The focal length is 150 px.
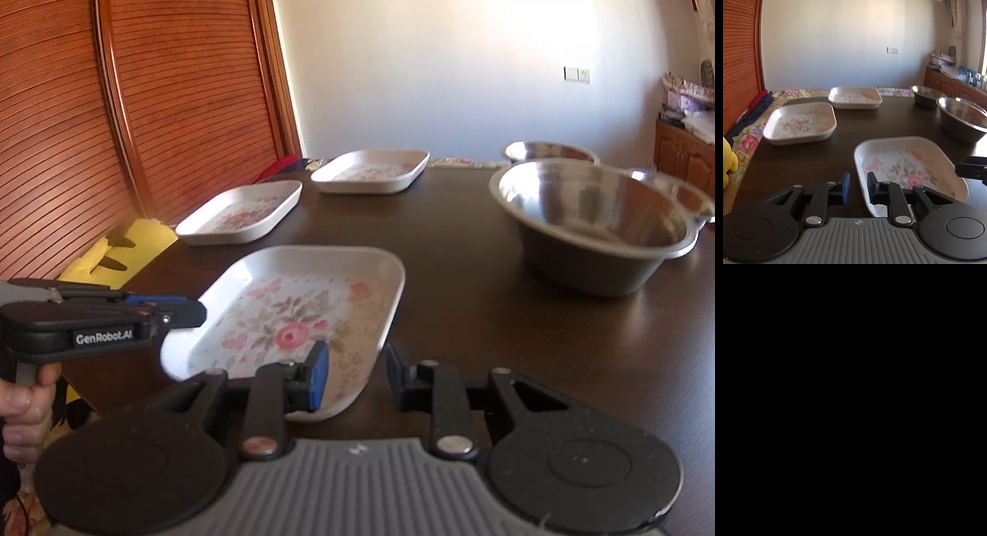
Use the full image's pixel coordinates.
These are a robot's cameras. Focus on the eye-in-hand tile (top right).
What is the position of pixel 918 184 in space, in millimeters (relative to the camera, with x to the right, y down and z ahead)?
(88, 71, 189)

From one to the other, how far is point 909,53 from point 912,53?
2.61 inches

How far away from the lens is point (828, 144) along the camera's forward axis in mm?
263

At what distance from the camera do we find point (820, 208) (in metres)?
0.067

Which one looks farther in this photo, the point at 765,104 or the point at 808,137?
the point at 765,104

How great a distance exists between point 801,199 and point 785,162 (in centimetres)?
16.1

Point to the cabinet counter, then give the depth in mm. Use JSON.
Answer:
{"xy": [980, 89], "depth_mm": 1222}

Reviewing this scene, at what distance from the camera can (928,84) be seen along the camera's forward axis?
2.080 meters

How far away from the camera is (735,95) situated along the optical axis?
2.312 feet

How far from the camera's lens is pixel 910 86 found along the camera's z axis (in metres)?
2.207

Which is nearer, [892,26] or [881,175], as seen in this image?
[881,175]

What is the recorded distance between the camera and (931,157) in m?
0.229

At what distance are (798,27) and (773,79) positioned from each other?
2.711 feet

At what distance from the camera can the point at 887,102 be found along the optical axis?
0.447 meters

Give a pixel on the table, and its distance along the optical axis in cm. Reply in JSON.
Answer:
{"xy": [801, 154], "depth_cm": 23.8}

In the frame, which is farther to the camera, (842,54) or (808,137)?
(842,54)

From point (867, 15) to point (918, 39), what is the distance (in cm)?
82.1

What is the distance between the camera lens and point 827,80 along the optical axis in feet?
6.681

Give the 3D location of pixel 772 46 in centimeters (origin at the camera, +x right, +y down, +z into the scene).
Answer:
(-116.0, -122.0, 163.3)
